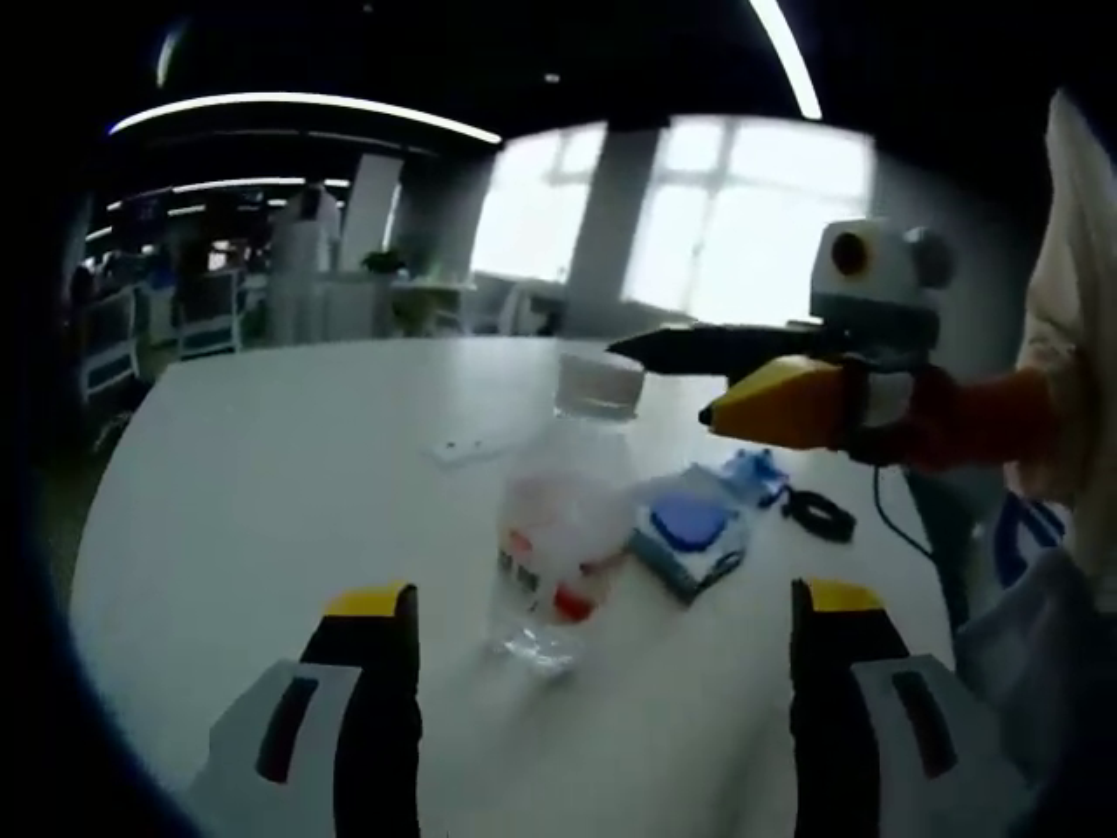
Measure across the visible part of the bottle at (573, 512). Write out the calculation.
True size ≈ 5.3 cm
Opposite edges: (505, 496), (632, 527)
Apparent size = √((632 − 505)² + (527 − 496)²) = 131 px
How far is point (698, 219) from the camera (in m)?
2.38
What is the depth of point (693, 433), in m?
0.64
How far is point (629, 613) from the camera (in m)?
0.24
